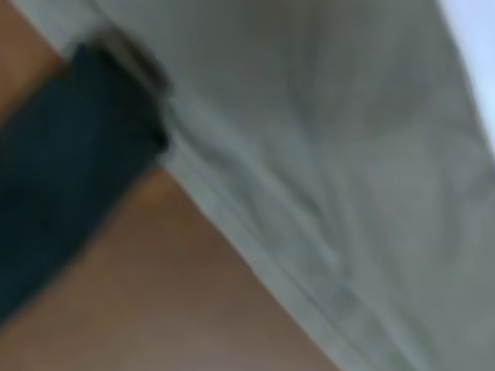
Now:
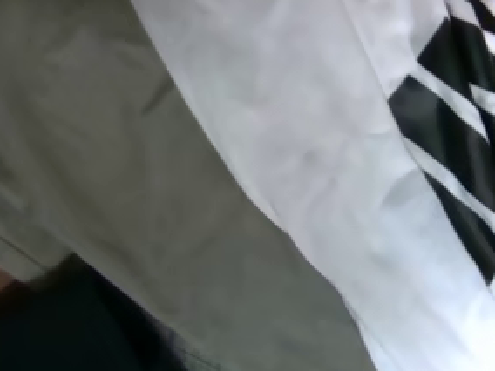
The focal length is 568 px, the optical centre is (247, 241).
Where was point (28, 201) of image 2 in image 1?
[337, 263]
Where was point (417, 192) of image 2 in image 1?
out of view
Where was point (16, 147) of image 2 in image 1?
[338, 212]
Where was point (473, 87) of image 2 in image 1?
out of view
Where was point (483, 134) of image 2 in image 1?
out of view
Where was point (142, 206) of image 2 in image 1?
[445, 288]
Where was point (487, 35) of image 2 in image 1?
out of view
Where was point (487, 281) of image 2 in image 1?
out of view
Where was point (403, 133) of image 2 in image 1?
out of view
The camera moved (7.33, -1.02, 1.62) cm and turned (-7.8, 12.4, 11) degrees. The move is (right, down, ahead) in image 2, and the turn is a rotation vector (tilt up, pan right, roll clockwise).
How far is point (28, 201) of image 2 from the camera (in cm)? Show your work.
Same point in image 1: (337, 263)
Lens distortion: small
Corrected for the turn = (337, 263) rotated by (7.8, -12.4, -11) degrees = (209, 180)
Parallax in x = 209 - 28 = 181 px
Pixels from centre = 209 - 247 = -38 px
Depth = (focal length * move right - pixels from centre * move ahead) / parallax = (568 * 7.33 - (-38) * 1.62) / 181 = (4163.44 - (-61.56)) / 181 = 4225 / 181 = 23.3 cm
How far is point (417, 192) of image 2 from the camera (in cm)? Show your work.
Same point in image 1: out of view, so can't triangulate
Estimated depth ≈ 23.9 cm
